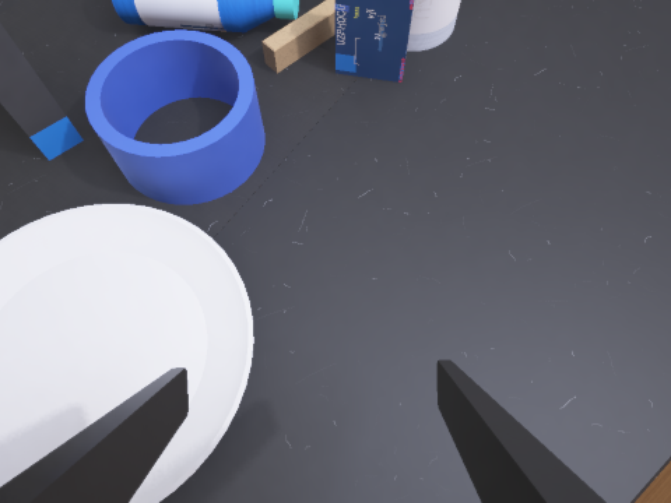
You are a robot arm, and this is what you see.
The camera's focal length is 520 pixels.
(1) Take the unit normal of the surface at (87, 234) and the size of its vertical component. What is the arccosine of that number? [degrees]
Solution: 23°
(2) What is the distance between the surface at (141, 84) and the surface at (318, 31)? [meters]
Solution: 0.123 meters
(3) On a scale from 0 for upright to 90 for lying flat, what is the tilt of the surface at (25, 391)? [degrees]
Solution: 90°
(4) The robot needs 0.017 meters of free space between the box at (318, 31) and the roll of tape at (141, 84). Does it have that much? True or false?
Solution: true
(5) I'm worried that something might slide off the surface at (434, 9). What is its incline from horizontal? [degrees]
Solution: 90°
